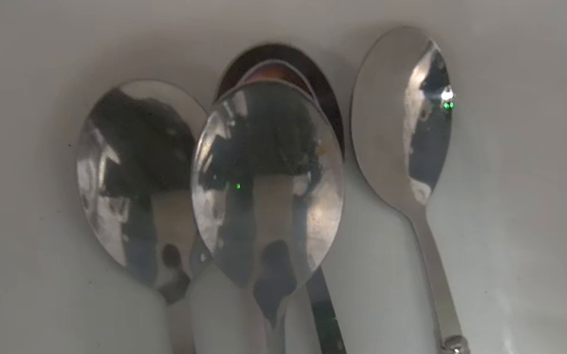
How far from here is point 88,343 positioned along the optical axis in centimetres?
10.4

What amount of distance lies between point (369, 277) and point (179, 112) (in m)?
0.073

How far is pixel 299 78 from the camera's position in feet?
0.386

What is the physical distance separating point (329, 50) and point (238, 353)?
0.088 m

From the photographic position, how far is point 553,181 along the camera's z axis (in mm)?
125

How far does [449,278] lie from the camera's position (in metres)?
0.133

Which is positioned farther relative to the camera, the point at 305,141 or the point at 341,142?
the point at 341,142

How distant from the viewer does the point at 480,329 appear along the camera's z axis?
0.135 m

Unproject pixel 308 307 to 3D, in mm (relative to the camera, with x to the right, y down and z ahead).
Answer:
(8, 37, 120)

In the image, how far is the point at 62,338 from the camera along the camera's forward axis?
0.336 ft

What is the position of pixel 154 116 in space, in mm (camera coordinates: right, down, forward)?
(-33, -14, 106)

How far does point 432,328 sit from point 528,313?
34 millimetres

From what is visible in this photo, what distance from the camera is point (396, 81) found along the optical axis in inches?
4.81

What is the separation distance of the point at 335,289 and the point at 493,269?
0.057m

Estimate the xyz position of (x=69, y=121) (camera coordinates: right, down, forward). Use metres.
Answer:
(-0.055, -0.013, 0.104)

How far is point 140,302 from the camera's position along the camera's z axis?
0.107 m

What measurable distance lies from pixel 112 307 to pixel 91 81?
0.056 meters

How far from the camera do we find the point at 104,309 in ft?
0.344

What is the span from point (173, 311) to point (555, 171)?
0.118 meters

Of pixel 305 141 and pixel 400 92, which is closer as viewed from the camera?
pixel 305 141

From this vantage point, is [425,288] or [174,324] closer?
[174,324]
